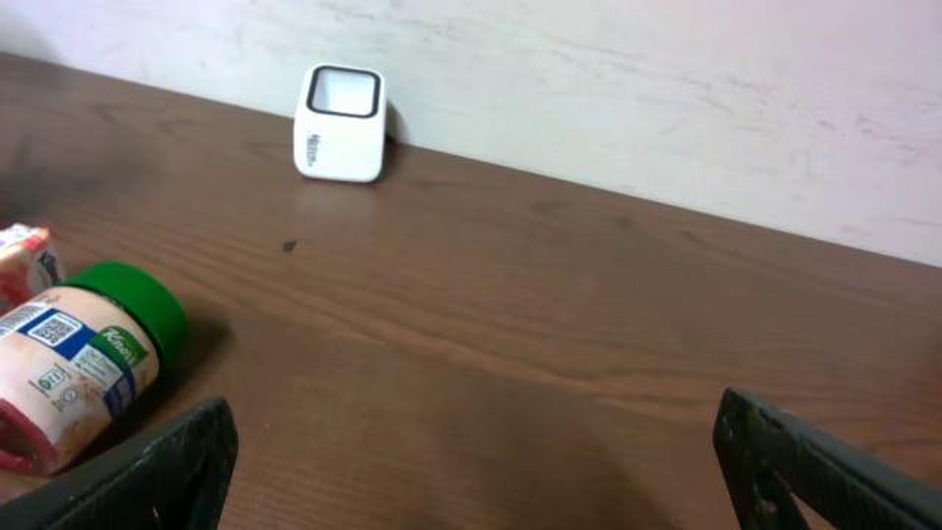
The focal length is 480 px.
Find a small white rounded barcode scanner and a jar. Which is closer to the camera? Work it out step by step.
Small white rounded barcode scanner: at (342, 102), depth ≈ 49.3 cm
Jar: at (93, 337), depth ≈ 21.0 cm
Compare the depths: 21.0 < 49.3
Closer to the camera: jar
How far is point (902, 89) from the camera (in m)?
0.47
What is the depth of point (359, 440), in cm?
25.6
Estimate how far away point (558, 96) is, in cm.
53.6
